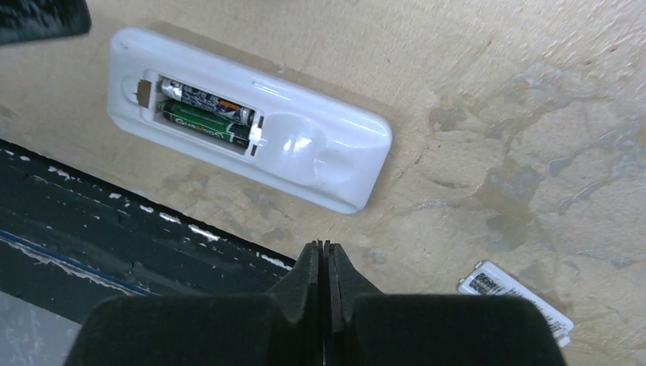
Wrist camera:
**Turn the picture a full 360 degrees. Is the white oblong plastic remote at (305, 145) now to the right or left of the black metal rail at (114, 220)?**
right

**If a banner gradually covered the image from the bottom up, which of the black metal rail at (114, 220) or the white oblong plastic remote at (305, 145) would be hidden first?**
the black metal rail

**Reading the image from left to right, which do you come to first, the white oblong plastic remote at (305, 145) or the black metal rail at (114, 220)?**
the black metal rail

